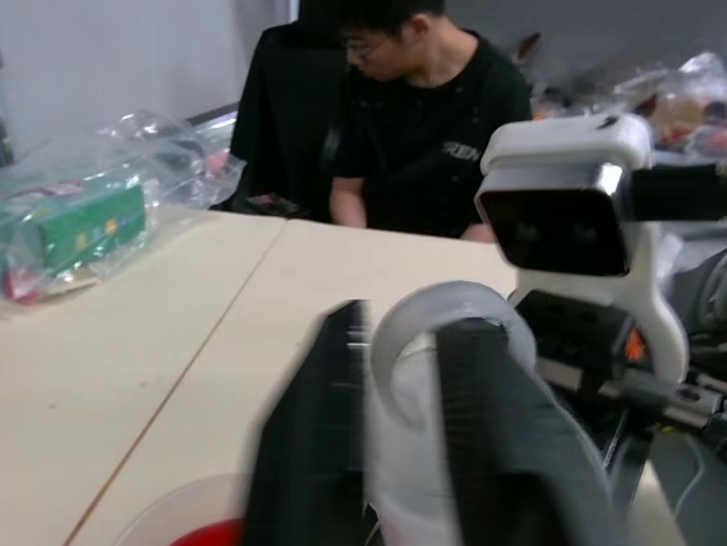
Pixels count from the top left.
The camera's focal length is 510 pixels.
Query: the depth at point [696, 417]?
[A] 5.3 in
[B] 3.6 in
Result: A
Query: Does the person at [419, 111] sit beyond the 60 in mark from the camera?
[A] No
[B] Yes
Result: A
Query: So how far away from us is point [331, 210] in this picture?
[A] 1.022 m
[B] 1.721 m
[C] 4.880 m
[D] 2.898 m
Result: A
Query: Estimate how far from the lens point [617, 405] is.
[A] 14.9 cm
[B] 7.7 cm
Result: A
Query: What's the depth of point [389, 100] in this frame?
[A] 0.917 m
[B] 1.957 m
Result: A
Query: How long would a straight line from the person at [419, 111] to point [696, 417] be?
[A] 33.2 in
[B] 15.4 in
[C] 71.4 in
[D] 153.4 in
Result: A
